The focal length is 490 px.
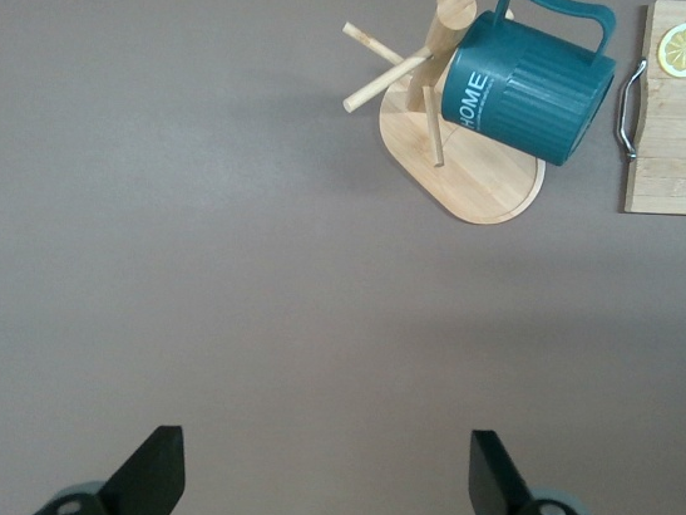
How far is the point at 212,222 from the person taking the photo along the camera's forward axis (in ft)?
2.010

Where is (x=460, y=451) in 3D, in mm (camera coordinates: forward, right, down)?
(632, 157, 258)

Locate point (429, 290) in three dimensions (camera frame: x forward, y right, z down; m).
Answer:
(0.610, 0.109, 0.042)

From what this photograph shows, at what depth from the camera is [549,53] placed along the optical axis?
31.8 cm

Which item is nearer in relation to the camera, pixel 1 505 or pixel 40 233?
pixel 40 233

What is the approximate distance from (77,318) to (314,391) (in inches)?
12.67

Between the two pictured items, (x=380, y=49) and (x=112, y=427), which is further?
(x=112, y=427)

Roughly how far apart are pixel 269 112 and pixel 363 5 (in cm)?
16.5

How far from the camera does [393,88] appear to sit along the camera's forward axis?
0.575 meters

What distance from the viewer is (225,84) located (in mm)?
592

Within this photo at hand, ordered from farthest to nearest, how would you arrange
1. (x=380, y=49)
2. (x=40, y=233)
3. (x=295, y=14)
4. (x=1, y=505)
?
1. (x=1, y=505)
2. (x=40, y=233)
3. (x=295, y=14)
4. (x=380, y=49)

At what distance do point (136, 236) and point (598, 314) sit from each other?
59.3 centimetres

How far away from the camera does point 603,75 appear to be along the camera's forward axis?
314mm

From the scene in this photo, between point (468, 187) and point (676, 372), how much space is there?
14.35 inches

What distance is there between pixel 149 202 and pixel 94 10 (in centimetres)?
23.1

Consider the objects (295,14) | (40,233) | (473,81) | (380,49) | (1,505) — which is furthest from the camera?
(1,505)

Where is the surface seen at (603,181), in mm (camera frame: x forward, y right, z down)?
(584, 319, -93)

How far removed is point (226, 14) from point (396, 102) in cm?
22.5

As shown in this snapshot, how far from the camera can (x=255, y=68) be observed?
0.588 metres

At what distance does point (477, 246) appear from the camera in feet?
1.970

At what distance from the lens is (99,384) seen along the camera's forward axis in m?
0.646

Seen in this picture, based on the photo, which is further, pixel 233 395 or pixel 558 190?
pixel 233 395

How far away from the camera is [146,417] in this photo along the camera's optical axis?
0.648 meters
